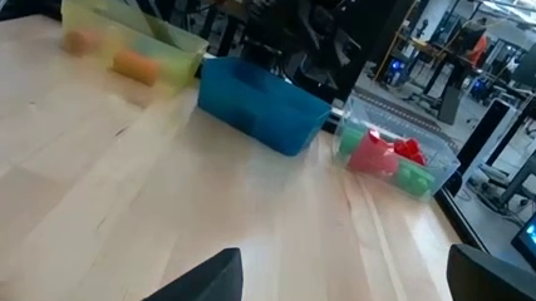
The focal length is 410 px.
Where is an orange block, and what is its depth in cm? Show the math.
Location: (138, 67)
Edges: (115, 58), (157, 74)
Span in the image = sqrt((157 - 115)**2 + (74 - 58)**2) = 45 px
Physical span ~ 6.0 cm
Distance from the camera = focal length * physical span / span in the image = 410 * 6.0 / 45 = 54.7 cm
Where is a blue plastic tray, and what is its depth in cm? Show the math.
Location: (247, 97)
Edges: (201, 73), (316, 134)
Span in the image = sqrt((316 - 201)**2 + (134 - 73)**2) = 130 px
Physical span ~ 18.3 cm
Distance from the camera = focal length * physical span / span in the image = 410 * 18.3 / 130 = 57.7 cm
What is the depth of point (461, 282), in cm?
10.2
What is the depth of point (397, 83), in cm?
536.1
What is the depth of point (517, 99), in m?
4.007
